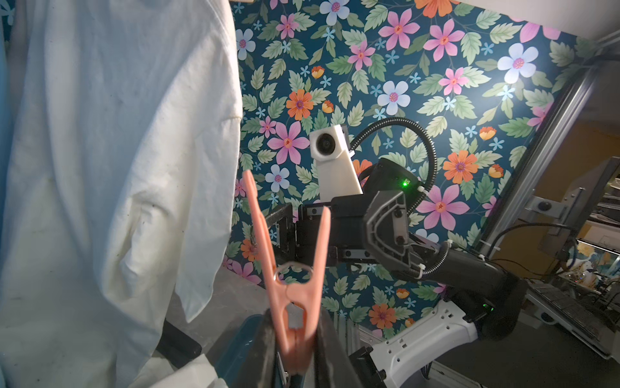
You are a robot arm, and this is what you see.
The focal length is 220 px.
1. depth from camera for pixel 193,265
~24.4cm
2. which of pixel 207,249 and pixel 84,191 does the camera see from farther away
Pixel 84,191
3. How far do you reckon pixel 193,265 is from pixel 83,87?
~24.5cm
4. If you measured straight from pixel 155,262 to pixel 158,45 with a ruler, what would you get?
~22.5cm
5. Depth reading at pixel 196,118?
~21.8cm
